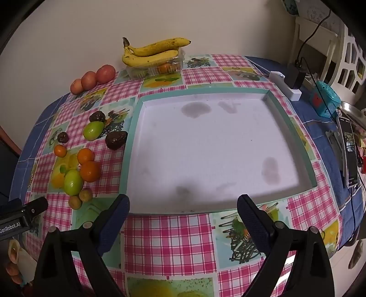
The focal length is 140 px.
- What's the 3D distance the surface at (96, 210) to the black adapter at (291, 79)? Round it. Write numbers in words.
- Fifty-two centimetres
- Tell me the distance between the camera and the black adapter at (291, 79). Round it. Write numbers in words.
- Twenty-four centimetres
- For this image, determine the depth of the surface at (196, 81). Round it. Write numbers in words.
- Thirty-two centimetres
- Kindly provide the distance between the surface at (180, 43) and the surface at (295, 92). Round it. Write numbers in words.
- Thirty-six centimetres
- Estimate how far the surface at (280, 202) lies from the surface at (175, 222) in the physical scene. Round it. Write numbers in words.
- Sixteen centimetres
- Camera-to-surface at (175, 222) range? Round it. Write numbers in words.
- Seventeen centimetres
